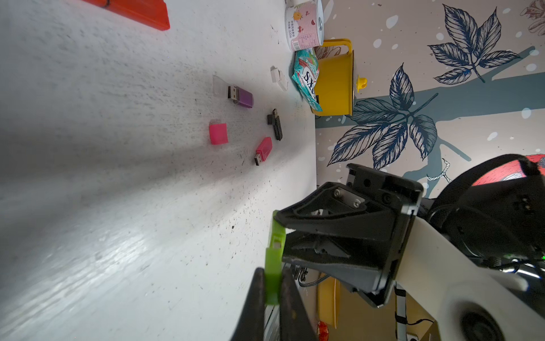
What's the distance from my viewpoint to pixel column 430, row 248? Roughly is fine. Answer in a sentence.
The photo places pixel column 430, row 248 at a depth of 13 centimetres.
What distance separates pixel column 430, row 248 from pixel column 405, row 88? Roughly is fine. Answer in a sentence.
A straight line from pixel column 430, row 248 to pixel column 405, row 88 would be 63 centimetres long.
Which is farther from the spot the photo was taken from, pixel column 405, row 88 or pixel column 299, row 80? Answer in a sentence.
Given pixel column 405, row 88 and pixel column 299, row 80, the farther one from the lens is pixel column 405, row 88.
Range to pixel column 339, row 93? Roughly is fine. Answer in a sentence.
Measured from the camera, pixel column 339, row 93 is 53 centimetres away.
